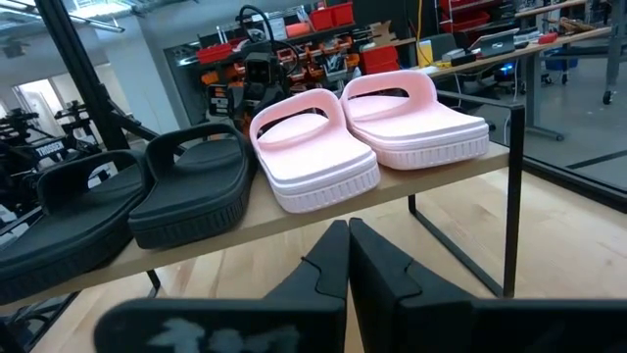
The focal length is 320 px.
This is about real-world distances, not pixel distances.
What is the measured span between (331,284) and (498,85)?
3.625m

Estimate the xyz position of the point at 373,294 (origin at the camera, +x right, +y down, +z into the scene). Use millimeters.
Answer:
(13, 26, 72)

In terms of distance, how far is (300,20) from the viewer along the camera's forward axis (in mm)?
2588

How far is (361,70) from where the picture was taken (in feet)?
8.401

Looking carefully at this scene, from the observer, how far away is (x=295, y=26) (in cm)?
256.6

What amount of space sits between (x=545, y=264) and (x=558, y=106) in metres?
3.684

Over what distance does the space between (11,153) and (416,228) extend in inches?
34.39

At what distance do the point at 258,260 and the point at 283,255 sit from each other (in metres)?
0.036

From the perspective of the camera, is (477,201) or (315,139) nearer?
(315,139)

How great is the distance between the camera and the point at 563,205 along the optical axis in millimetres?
384

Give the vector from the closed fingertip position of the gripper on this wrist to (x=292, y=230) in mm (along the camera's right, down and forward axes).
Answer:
(-44, 60, 369)

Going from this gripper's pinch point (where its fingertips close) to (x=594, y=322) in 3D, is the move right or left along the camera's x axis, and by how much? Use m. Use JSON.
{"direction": "right", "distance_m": 0.020}

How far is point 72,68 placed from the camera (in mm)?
635

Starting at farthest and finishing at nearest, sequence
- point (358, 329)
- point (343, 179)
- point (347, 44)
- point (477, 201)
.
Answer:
point (347, 44), point (477, 201), point (358, 329), point (343, 179)

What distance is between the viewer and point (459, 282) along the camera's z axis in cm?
31.3

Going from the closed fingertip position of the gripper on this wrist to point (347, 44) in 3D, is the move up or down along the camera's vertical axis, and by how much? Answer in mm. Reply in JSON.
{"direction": "up", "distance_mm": 1125}

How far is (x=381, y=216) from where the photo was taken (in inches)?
18.09

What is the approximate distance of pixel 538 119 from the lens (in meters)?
2.924

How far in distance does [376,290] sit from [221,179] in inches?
8.60

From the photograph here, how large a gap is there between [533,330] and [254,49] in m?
0.602

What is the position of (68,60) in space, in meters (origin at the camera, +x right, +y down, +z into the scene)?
(-0.494, -0.237, 0.630)

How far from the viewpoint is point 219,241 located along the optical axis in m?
0.234

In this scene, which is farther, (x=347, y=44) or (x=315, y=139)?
(x=347, y=44)

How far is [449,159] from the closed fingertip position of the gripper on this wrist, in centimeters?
14.5

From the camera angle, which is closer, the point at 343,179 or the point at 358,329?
the point at 343,179

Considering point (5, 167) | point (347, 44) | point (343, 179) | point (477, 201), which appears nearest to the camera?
point (343, 179)

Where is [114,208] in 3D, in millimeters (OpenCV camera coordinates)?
(-159, 24, 249)
